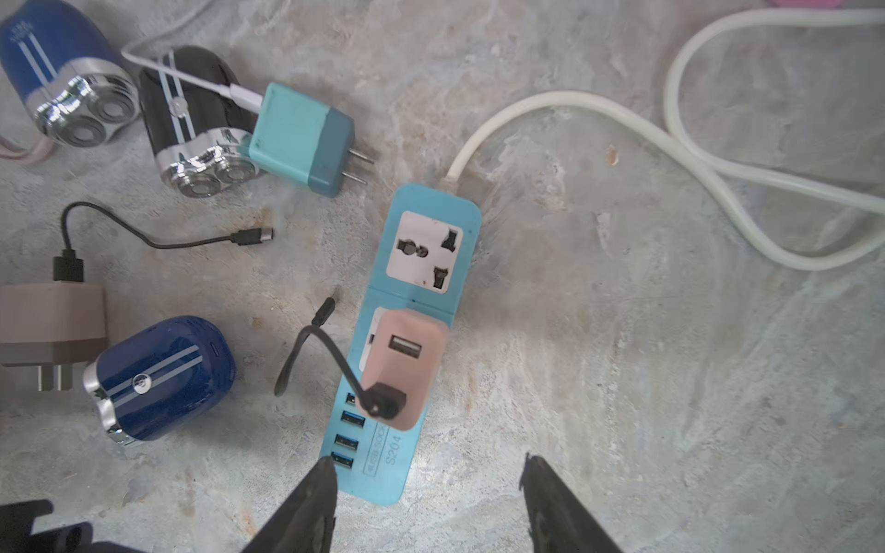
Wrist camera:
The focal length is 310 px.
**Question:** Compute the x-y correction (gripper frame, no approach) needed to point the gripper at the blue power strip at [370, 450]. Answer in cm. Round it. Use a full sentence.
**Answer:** Aligning the claw with the blue power strip at [370, 450] in gripper coordinates takes 3 cm to the left and 6 cm down.

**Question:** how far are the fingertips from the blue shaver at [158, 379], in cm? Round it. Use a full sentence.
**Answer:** Measured at the fingertips, my distance to the blue shaver at [158, 379] is 17 cm.

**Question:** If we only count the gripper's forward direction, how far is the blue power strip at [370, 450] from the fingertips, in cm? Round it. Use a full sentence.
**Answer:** Depth-wise, along the approach, the blue power strip at [370, 450] lies in front of the fingers by 5 cm.

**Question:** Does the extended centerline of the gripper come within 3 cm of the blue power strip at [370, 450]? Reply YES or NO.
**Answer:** NO.

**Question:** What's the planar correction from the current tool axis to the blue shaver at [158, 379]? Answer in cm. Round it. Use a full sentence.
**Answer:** The in-plane displacement from the gripper axis to the blue shaver at [158, 379] amounts to 15 cm to the left and 3 cm down.

